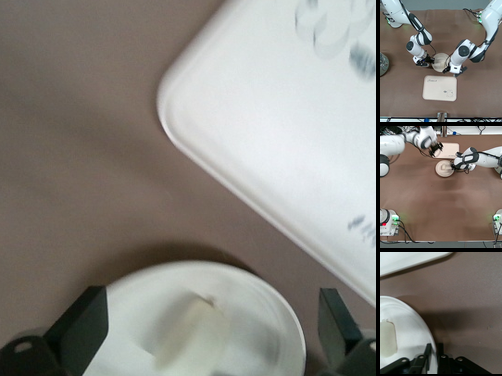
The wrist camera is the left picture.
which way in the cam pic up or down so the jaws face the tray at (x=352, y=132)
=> up
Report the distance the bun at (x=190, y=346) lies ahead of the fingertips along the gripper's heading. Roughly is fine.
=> around 115mm
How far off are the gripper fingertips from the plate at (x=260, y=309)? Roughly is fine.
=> around 144mm
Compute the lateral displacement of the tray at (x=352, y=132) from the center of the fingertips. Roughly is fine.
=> 100mm right
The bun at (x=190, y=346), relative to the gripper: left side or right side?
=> left
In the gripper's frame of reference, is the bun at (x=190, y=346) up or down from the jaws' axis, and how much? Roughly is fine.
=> 86mm down
